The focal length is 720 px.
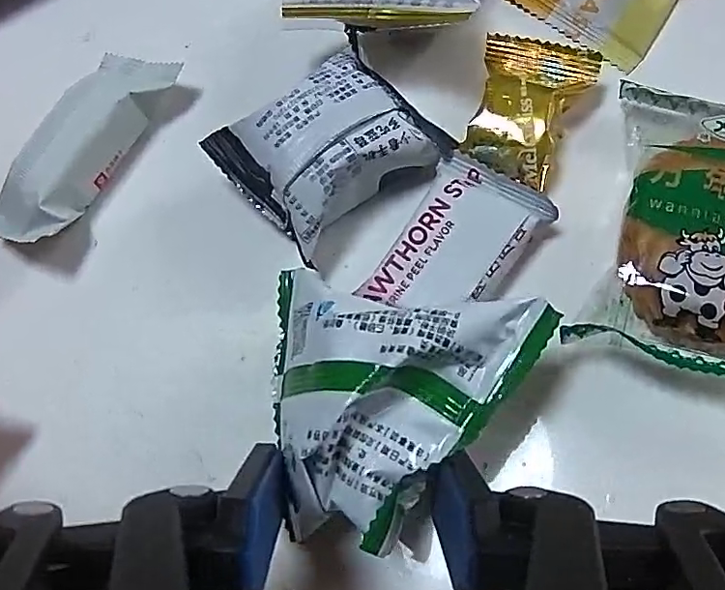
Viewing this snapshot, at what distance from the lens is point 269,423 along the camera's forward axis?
0.188 meters

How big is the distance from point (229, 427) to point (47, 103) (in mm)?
161

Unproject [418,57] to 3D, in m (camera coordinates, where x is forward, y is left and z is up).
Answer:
(0.222, -0.018, 0.076)

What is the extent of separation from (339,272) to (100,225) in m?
0.088

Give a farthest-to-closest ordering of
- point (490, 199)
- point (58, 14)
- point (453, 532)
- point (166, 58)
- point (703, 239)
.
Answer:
point (58, 14)
point (166, 58)
point (490, 199)
point (703, 239)
point (453, 532)

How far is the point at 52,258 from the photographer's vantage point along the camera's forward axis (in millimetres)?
230

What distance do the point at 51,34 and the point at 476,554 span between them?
28.2 centimetres

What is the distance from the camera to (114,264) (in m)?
0.221

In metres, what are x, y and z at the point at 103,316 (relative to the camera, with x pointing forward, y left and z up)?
(0.215, 0.081, -0.007)

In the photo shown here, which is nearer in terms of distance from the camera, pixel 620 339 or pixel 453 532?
pixel 453 532

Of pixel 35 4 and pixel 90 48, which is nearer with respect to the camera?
pixel 90 48

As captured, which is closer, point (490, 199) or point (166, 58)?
point (490, 199)

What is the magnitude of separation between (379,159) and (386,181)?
1.5cm

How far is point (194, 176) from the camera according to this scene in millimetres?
226

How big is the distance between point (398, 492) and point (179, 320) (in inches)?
3.93

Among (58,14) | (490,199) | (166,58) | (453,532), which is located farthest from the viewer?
(58,14)

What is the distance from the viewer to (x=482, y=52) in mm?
217

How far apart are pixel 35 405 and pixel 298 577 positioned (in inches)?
4.00

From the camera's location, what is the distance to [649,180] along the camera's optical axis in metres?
0.164

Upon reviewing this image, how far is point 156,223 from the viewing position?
0.733ft

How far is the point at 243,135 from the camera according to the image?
199 mm

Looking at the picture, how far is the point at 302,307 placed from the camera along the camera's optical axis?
15.6 cm

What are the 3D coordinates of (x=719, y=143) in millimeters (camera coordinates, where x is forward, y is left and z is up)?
(163, -90, 38)
